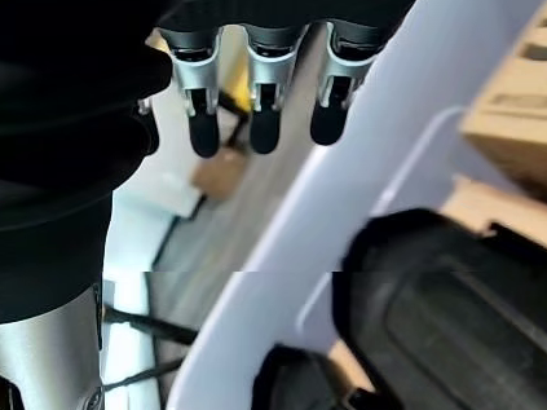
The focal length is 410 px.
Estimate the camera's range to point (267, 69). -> Roughly 0.154 meters
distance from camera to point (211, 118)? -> Roughly 0.181 meters
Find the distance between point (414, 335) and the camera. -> Roughly 0.261 meters
